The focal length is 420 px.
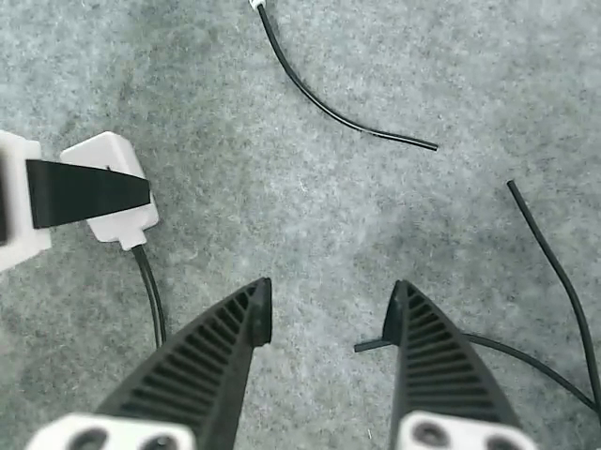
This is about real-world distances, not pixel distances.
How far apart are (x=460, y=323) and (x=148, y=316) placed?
0.519 feet

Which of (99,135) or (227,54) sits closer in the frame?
(99,135)

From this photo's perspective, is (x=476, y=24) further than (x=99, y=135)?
Yes

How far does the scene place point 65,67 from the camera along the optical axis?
235 millimetres

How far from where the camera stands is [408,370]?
0.092 meters

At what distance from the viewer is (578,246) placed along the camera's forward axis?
0.215 meters

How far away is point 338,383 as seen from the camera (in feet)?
0.694

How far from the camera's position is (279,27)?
0.234 m

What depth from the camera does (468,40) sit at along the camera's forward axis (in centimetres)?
23.0

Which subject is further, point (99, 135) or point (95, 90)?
point (95, 90)

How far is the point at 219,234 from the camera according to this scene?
22.1cm

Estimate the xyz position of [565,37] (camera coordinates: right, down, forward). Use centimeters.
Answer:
(13.8, -10.2, 22.9)

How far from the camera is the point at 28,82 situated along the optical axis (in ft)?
0.770

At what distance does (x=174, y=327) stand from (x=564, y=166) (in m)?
0.218

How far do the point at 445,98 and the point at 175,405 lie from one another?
0.664 ft

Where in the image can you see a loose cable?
[554, 263]

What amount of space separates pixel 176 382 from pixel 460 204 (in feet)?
0.571

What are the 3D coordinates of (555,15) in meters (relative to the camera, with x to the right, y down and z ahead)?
(0.134, -0.115, 0.230)
